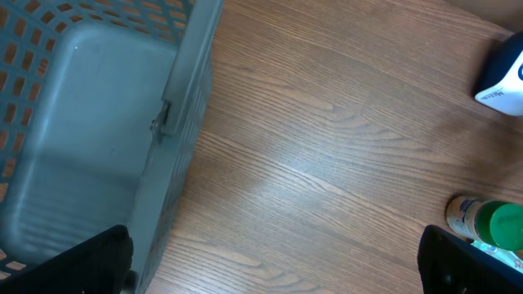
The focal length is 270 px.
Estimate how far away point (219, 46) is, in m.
0.437
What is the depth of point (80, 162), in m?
0.398
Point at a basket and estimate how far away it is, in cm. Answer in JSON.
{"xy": [106, 70], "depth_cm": 40.6}
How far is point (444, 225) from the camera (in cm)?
45.6
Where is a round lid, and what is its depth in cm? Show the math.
Pixel: (507, 216)
Edge pixels: (506, 204), (506, 249)
Size in the image = 249 - 204 = 45 px
Actual size ≈ 6.1 cm
Distance = focal length * actual size / size in the image = 270 * 6.1 / 45 = 36.6 cm
